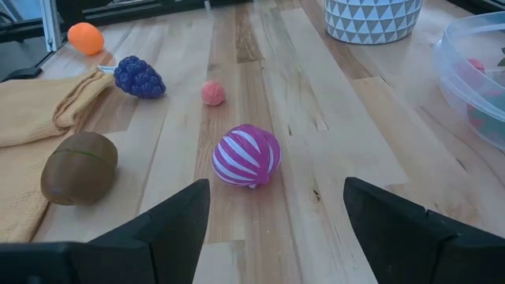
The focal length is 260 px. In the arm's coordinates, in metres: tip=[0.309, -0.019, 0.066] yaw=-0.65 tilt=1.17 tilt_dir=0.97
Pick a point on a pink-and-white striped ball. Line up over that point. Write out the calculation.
Pink-and-white striped ball: at (246, 156)
Going straight down, the gripper lands at: (282, 265)
Error right in the picture: about -0.020 m
Error up in the picture: about 0.061 m
Picture right, in the arm's axes = (cos(yaw), sin(yaw)) = (cos(-0.65), sin(-0.65)) = (0.796, -0.605)
Picture up, in the arm's axes = (-sin(yaw), cos(yaw)) = (0.605, 0.796)
Move = error right * picture right + error up * picture up = -0.020 * (0.796, -0.605) + 0.061 * (0.605, 0.796) = (0.021, 0.061) m
Goal = tip + move = (0.309, -0.019) + (0.021, 0.061) = (0.330, 0.042) m
Length of the move = sqrt(0.021^2 + 0.061^2) = 0.065 m
Lined up before the move (within 0.02 m)? 0.065 >= 0.02, so no
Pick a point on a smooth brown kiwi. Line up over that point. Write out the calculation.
Smooth brown kiwi: at (77, 173)
Going straight down, the gripper lands at: (282, 265)
Error right in the picture: about -0.156 m
Error up in the picture: about 0.063 m
Picture right, in the arm's axes = (cos(yaw), sin(yaw)) = (cos(-0.65), sin(-0.65)) = (0.796, -0.605)
Picture up, in the arm's axes = (-sin(yaw), cos(yaw)) = (0.605, 0.796)
Move = error right * picture right + error up * picture up = -0.156 * (0.796, -0.605) + 0.063 * (0.605, 0.796) = (-0.086, 0.145) m
Goal = tip + move = (0.309, -0.019) + (-0.086, 0.145) = (0.223, 0.126) m
Length of the move = sqrt((-0.086)^2 + 0.145^2) = 0.169 m
Lined up before the move (within 0.02 m)? 0.169 >= 0.02, so no
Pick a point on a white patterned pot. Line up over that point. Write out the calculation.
White patterned pot: at (365, 22)
Going straight down, the gripper lands at: (282, 265)
Error right in the picture: about 0.130 m
Error up in the picture: about 0.285 m
Picture right, in the arm's axes = (cos(yaw), sin(yaw)) = (cos(-0.65), sin(-0.65)) = (0.796, -0.605)
Picture up, in the arm's axes = (-sin(yaw), cos(yaw)) = (0.605, 0.796)
Move = error right * picture right + error up * picture up = 0.130 * (0.796, -0.605) + 0.285 * (0.605, 0.796) = (0.276, 0.148) m
Goal = tip + move = (0.309, -0.019) + (0.276, 0.148) = (0.585, 0.129) m
Length of the move = sqrt(0.276^2 + 0.148^2) = 0.313 m
Lined up before the move (within 0.02 m)? 0.313 >= 0.02, so no
